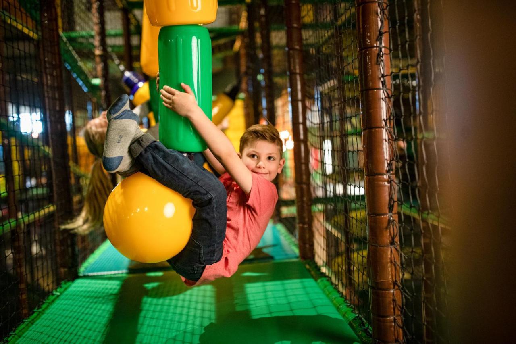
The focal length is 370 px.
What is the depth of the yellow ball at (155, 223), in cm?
114.5
